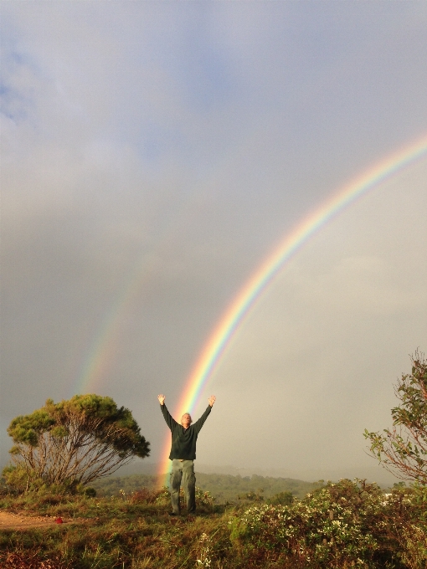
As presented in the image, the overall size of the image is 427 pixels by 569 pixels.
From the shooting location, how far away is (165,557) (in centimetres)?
698

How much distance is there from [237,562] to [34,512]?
200 inches

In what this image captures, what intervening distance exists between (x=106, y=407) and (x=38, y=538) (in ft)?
43.4

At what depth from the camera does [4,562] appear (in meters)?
5.91

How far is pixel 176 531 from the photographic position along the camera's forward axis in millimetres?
8023

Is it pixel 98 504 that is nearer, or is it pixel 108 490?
pixel 98 504

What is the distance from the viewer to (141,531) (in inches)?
309

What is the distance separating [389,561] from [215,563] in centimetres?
301

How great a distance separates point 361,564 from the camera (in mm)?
6660

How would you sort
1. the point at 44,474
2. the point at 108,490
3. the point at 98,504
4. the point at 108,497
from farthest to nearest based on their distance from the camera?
1. the point at 108,490
2. the point at 44,474
3. the point at 108,497
4. the point at 98,504

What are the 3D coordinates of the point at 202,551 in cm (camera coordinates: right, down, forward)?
(-18, 435, 711)

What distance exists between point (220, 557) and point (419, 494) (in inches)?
131

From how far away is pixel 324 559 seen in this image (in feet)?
22.1

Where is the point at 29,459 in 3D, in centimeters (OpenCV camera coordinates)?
(-792, 756, 1877)

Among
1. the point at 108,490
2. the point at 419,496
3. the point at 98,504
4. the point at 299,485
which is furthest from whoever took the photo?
the point at 299,485

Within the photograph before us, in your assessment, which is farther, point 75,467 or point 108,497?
point 75,467

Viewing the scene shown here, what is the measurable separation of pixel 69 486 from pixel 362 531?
13.5 meters

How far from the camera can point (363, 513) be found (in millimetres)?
7883

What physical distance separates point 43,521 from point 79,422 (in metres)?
11.1

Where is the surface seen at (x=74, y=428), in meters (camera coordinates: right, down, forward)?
(-6.19, 6.37, 19.31)

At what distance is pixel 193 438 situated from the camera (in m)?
10.2

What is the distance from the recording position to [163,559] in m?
6.95
